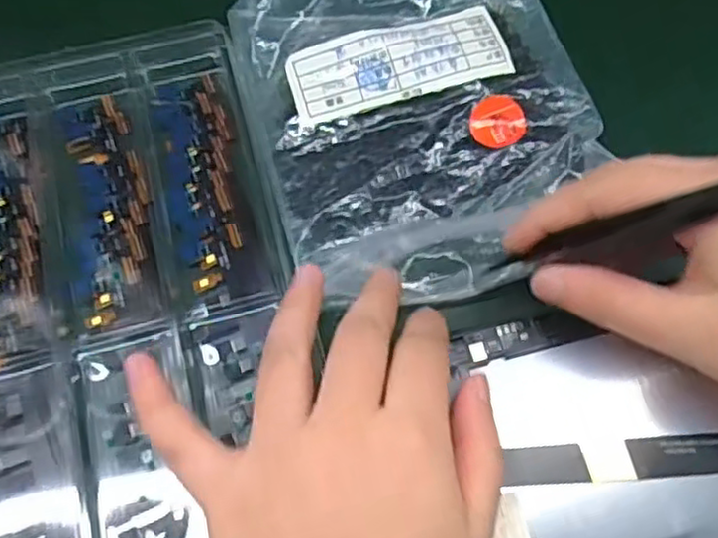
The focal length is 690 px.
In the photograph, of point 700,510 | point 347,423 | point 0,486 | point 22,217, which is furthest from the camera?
point 22,217

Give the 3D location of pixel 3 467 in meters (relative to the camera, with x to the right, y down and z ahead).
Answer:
(-0.127, 0.071, 0.257)

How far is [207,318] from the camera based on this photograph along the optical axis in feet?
0.893

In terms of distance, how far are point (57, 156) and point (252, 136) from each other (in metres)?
0.084

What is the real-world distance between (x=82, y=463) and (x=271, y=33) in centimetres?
19.7

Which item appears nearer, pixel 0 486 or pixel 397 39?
pixel 0 486

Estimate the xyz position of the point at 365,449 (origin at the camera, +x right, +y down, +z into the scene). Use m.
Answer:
(0.002, 0.050, 0.191)

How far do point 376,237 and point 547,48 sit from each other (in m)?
0.124

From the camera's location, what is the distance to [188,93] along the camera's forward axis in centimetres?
32.1

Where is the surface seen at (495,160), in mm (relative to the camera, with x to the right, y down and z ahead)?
(59, -47, 293)

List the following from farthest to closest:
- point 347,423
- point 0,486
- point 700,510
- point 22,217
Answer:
point 22,217, point 0,486, point 700,510, point 347,423

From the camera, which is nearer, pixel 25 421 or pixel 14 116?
pixel 25 421

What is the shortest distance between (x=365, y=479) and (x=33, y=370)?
15.0 centimetres

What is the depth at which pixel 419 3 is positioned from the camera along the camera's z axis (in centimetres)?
31.6

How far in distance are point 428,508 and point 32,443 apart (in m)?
0.153

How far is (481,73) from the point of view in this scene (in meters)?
0.299

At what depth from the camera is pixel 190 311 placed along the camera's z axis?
272mm

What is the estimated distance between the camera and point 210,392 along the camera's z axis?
267mm

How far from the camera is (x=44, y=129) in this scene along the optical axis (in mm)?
316

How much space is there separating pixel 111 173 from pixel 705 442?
0.851 feet

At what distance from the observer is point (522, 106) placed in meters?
0.300

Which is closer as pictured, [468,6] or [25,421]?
[25,421]

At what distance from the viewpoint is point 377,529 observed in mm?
181
